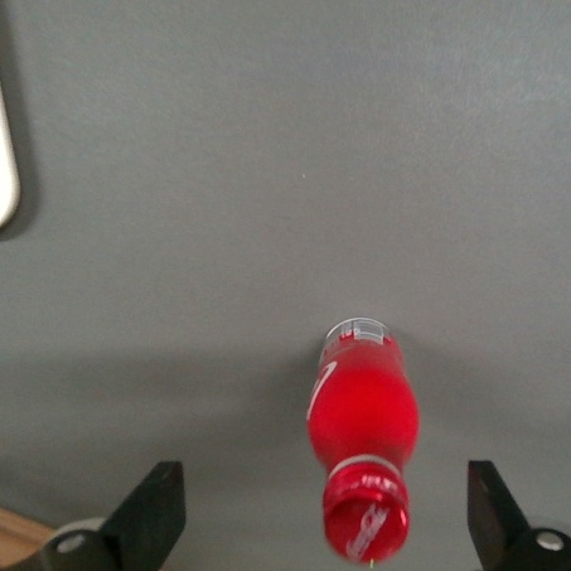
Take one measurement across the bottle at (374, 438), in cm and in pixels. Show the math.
Real size ≈ 4.3 cm
Edges: (313, 449), (417, 432)
Size in the image = √((417 − 313)² + (449 − 432)²) = 105 px
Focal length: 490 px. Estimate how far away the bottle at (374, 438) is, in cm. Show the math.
Depth = focal length × real size ÷ size in the image = 490 × 4.3 ÷ 105 = 20.1 cm
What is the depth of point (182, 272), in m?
0.310
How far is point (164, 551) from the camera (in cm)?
12.8
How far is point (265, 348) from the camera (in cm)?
31.9
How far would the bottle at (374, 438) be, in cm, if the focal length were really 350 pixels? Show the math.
Depth = focal length × real size ÷ size in the image = 350 × 4.3 ÷ 105 = 14.3 cm
